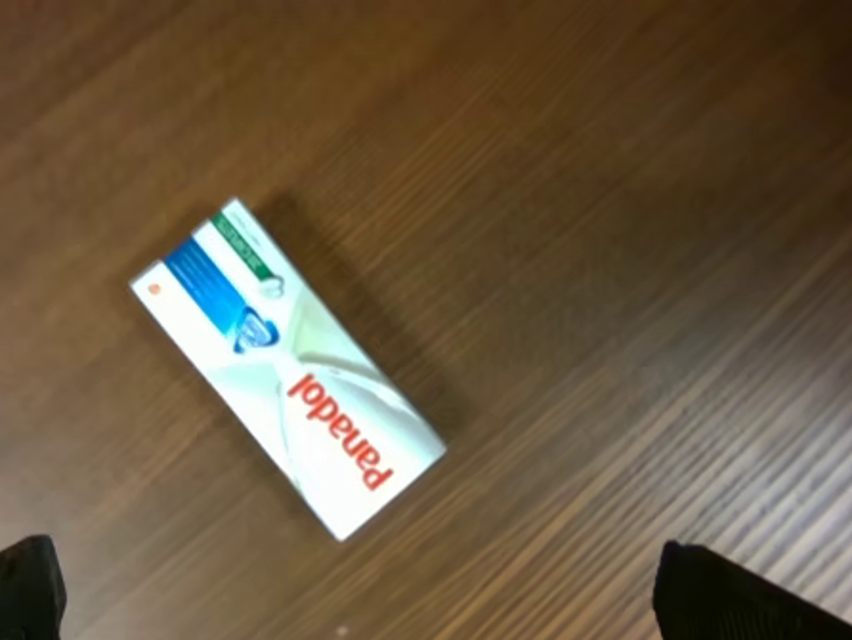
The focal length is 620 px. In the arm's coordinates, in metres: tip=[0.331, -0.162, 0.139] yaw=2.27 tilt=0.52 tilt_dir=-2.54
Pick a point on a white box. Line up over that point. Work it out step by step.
White box: pixel (318, 404)
Where the gripper would land: (355, 472)
Offset right in the image ≈ -0.013 m
Offset up in the image ≈ 0.024 m
Image right, in the arm's axes = (cos(yaw), sin(yaw)) = (cos(2.27), sin(2.27)) = (-0.644, 0.765)
Image up, in the arm's axes = (-sin(yaw), cos(yaw)) = (-0.765, -0.644)
Move = offset right × image right + offset up × image up = -0.013 × (-0.644, 0.765) + 0.024 × (-0.765, -0.644) = (-0.010, -0.025) m
Target = tip + move = (0.331, -0.162) + (-0.010, -0.025) = (0.321, -0.187) m
Length of the move = √((-0.010)² + (-0.025)²) = 0.027 m
Lined up to begin with (within 0.02 m)? 0.027 ≥ 0.02, so no
